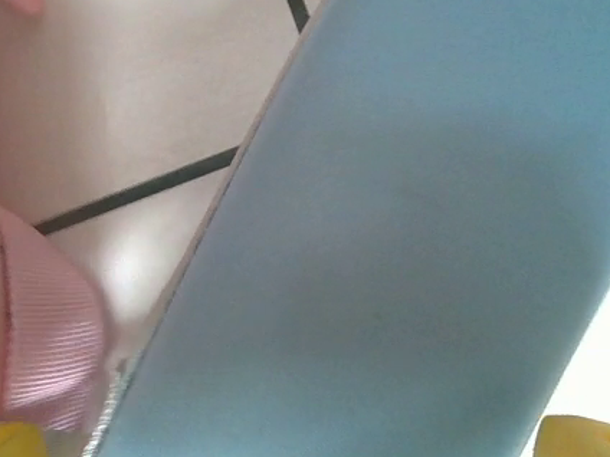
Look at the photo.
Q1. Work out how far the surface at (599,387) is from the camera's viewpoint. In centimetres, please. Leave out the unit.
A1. 14.2

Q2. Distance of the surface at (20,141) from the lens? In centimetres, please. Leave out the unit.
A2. 14.3

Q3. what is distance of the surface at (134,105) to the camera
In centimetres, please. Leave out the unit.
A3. 14.2

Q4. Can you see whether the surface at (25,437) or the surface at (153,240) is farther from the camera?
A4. surface at (153,240)

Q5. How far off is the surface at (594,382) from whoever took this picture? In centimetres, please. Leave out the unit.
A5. 14.2

